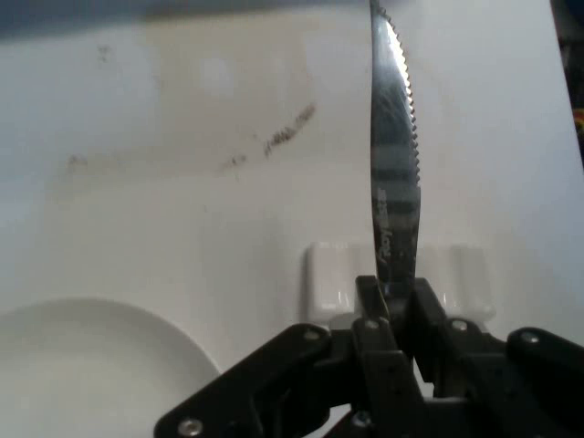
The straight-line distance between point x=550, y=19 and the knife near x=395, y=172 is 29.7 centimetres.
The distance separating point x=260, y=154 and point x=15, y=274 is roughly 15.8 centimetres.
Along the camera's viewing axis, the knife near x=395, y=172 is 17.0 centimetres out.
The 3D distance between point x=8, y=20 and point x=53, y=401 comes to 24.7 centimetres.
